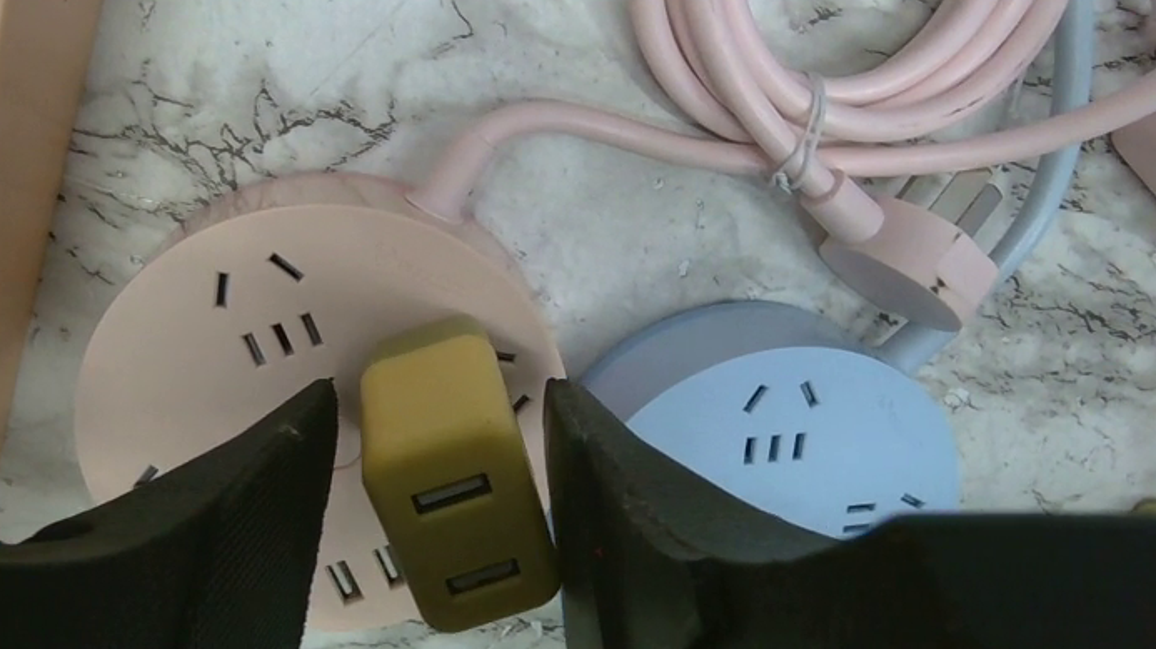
In real life, the olive-yellow plug is about 6 cm long.
The span of the olive-yellow plug from edge to edge is 3 cm.
The depth of the round pink power strip is 15 cm.
